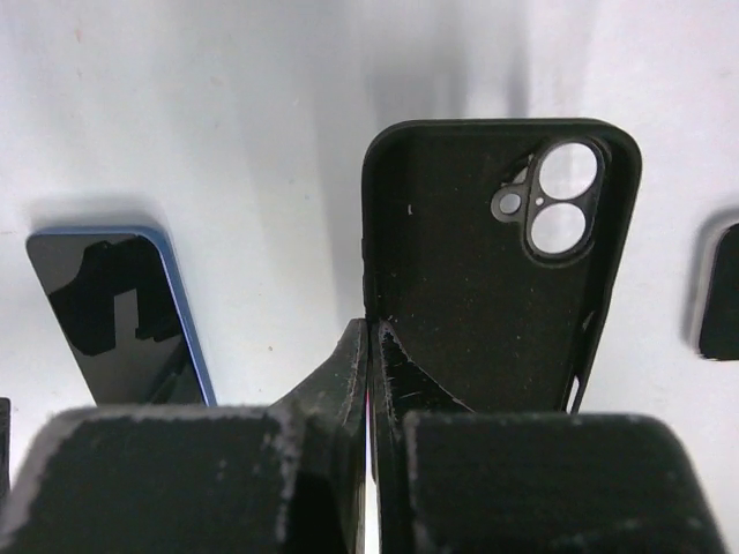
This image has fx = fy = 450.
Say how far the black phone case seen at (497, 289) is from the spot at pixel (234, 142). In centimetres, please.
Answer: The real-world distance between the black phone case seen at (497, 289) and the spot at pixel (234, 142) is approximately 12.9 centimeters.
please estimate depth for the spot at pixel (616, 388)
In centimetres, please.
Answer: From the lens, the spot at pixel (616, 388) is about 23.3 centimeters away.
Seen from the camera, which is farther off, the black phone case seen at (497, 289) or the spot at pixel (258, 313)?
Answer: When the black phone case seen at (497, 289) and the spot at pixel (258, 313) are compared by camera distance, the farther is the spot at pixel (258, 313).
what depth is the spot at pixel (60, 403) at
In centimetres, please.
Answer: From where the picture was taken, the spot at pixel (60, 403) is about 28.6 centimeters away.
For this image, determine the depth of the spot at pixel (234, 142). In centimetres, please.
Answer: The distance from the camera to the spot at pixel (234, 142) is 20.2 centimeters.
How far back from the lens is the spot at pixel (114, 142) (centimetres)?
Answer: The photo places the spot at pixel (114, 142) at a depth of 20.9 centimeters.
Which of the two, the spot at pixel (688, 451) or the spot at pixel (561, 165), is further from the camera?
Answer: Looking at the spot at pixel (688, 451) and the spot at pixel (561, 165), the one further back is the spot at pixel (688, 451).
